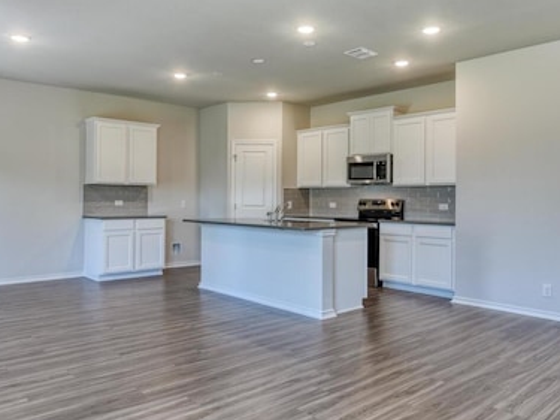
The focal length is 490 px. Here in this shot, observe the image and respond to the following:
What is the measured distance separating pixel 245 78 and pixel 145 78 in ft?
4.45

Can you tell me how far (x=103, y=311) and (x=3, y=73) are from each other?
357 cm

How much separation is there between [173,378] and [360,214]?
4.57m

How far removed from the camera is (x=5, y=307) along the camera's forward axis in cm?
557

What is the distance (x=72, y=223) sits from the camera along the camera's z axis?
24.6ft

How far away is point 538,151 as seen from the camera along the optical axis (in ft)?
15.5

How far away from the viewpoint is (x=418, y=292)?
20.0 feet

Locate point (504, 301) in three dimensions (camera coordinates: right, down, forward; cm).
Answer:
(238, 97, 503)

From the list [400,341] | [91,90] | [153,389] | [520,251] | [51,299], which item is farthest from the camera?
[91,90]

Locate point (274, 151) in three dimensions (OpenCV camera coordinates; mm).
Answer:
(-85, -979, 8173)

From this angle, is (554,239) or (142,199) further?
(142,199)

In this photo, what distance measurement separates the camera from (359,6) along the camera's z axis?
394 centimetres

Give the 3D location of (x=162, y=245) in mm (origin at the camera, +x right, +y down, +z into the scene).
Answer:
(-1782, 542, 7638)

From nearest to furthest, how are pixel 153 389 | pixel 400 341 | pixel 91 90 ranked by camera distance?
pixel 153 389, pixel 400 341, pixel 91 90

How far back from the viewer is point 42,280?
7214mm

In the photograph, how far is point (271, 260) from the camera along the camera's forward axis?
5.44 metres

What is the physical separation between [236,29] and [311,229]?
6.62 ft

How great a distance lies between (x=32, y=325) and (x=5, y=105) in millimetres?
3545

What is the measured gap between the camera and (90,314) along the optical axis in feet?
17.0

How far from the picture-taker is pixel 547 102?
15.3 feet

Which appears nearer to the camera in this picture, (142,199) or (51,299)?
(51,299)

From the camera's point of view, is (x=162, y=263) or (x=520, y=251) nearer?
(x=520, y=251)

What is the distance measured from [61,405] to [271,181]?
5551 mm
